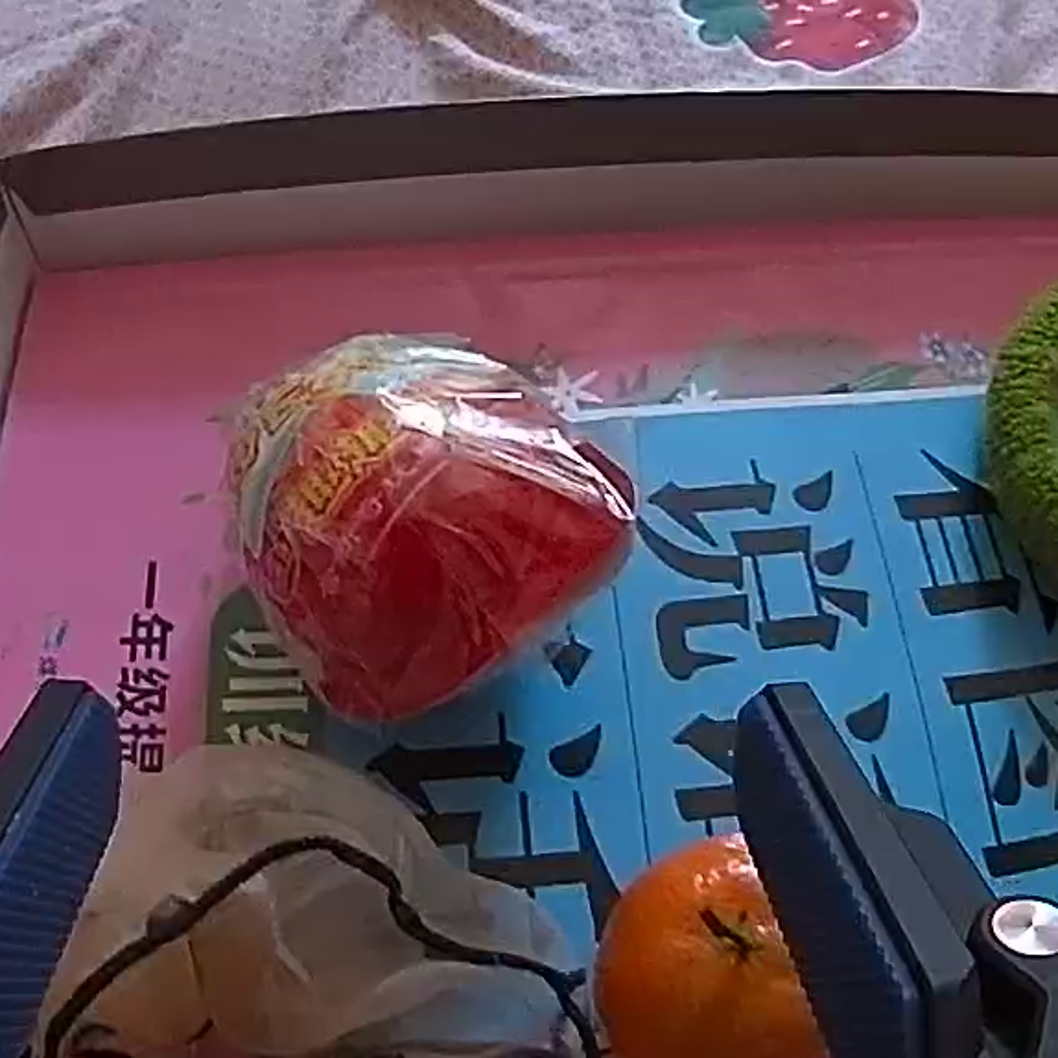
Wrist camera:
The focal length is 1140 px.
Question: Camera stays still; the cream gauze pouch moves. Right or left to be horizontally centred?
Answer: right

Question: Considering only width, is the red wrapped egg too wide to pass between fingers opened to 0.03 metres? Write 1 for yes and 0 for no.
Answer: 1

Question: If a person carried the shallow cardboard box at x=640, y=135 to the red wrapped egg, would they be moving it farther from the camera or closer to the camera?
Answer: closer

Question: The cream gauze pouch doesn't move, so does the shallow cardboard box at x=640, y=135 have to travel farther from the camera or closer to the camera to get to it?
Answer: closer

Question: Going by the photo, to move the red wrapped egg to where the shallow cardboard box at x=640, y=135 is, would you go right or left?
Answer: right

Question: As seen in the frame, should the red wrapped egg be carried up or down to reach the shallow cardboard box at x=640, y=135?
Answer: up

